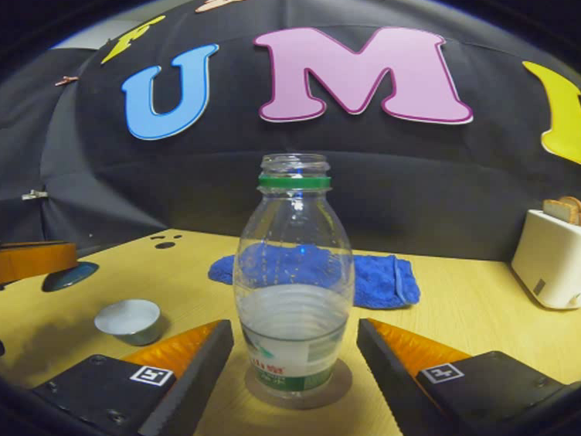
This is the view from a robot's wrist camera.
What distance is the spot at pixel x=407, y=189 from the camera at (centimeters)? Leave out the unit.
Answer:
39.8
Say how far the coaster located at x=329, y=389 is from the spot at pixel x=434, y=273. Use centimeters. Leave out the unit.
Answer:
32.2
Is the spot at pixel x=194, y=276 nearer to the point the photo was taken from than the coaster located at x=329, y=389? Reply YES or NO.
Answer:
NO
The spot at pixel x=434, y=273 and the spot at pixel x=119, y=291: which one is nearer to the camera?
Answer:
spot at pixel x=119, y=291
Distance of the spot at pixel x=350, y=160 from camera < 20 cm? Reply YES or NO.
Answer:
NO
What's the depth to the spot at pixel x=244, y=318 (centimeters)? Leave out the unit.
Answer:
11.3
Please report the distance between the lens and the spot at pixel x=229, y=226. Use centimeters. Leave out the unit.
Answer:
57.0
how far the spot at pixel x=194, y=276 from the spot at pixel x=407, y=189
Use centimeters. Leave out the unit.
Answer:
42.9
